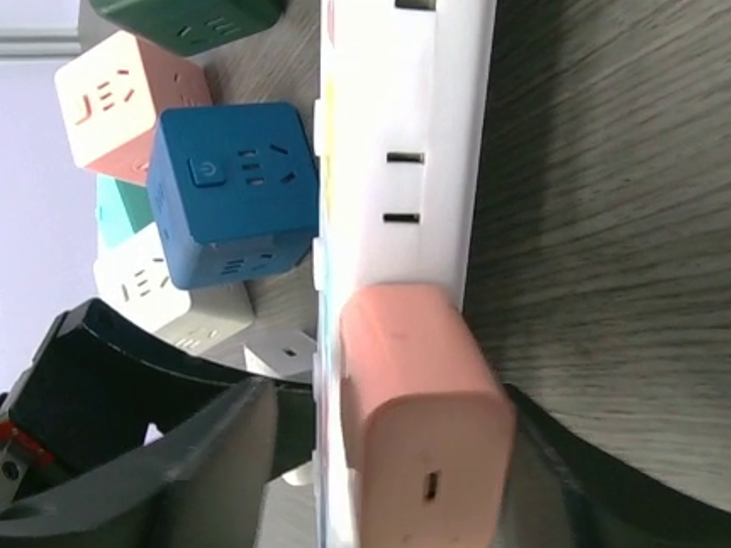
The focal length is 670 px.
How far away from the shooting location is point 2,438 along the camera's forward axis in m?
0.20

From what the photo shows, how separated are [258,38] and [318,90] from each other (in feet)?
0.22

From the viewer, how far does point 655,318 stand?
141 millimetres

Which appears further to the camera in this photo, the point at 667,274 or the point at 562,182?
the point at 562,182

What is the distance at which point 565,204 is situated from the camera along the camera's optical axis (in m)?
0.16

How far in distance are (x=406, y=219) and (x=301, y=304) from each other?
19.4 centimetres

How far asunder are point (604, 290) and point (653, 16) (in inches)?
2.32

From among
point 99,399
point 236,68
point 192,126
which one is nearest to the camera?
point 99,399

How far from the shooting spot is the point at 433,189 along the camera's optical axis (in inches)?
5.60

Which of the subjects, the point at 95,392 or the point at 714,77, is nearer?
the point at 714,77

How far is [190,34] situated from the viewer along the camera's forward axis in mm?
278

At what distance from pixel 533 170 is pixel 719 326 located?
61mm

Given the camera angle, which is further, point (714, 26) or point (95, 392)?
point (95, 392)

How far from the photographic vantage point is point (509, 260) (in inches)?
7.17

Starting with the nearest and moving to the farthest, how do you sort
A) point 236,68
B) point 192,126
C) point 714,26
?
1. point 714,26
2. point 192,126
3. point 236,68

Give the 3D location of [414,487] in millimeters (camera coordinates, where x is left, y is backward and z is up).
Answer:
(-9, -115, -38)

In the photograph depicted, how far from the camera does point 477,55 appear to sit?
0.13 m

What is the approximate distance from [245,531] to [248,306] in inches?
11.29

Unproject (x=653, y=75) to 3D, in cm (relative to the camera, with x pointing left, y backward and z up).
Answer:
(-5.8, -13.3, 4.0)

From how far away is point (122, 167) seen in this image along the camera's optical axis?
14.81 inches

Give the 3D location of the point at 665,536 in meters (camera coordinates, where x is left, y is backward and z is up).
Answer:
(-0.029, -0.062, -0.025)

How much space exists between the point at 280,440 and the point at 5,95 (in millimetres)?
793

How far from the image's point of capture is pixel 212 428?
0.360ft
